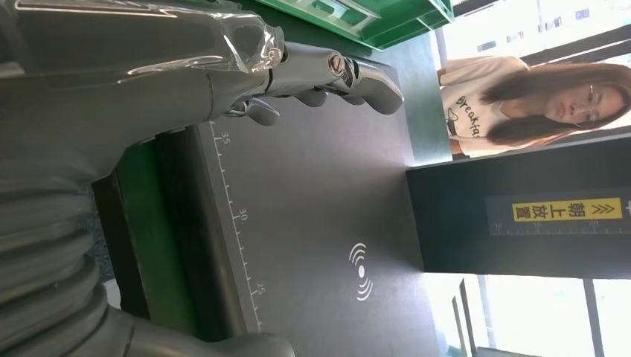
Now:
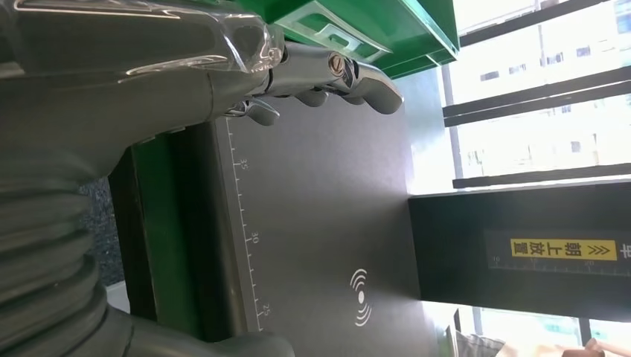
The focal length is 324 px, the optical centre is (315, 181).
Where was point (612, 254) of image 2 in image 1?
[617, 212]
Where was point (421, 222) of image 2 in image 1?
[420, 193]
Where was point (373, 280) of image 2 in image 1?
[374, 254]
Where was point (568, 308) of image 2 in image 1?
[572, 269]
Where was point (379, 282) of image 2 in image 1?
[379, 255]
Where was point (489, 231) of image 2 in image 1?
[490, 198]
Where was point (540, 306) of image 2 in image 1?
[545, 270]
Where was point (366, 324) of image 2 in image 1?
[368, 298]
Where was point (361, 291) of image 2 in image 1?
[361, 266]
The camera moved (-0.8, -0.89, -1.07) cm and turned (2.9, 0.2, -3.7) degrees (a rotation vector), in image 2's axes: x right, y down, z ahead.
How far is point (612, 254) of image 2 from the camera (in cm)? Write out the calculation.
Same point in image 1: (617, 212)
Lens distortion: small
Corrected for the turn = (617, 212) rotated by (-2.9, -0.2, 3.7) degrees = (614, 248)
Disparity in y = 248 - 254 = -6 px, too small to triangulate
Depth by eye: about 32.2 cm
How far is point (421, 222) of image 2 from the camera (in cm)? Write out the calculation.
Same point in image 1: (420, 193)
Lens distortion: small
Corrected for the turn = (420, 193) rotated by (-2.9, -0.2, 3.7) degrees = (418, 216)
Disparity in y = 216 - 222 = -6 px, too small to triangulate
Depth by eye: about 43.6 cm
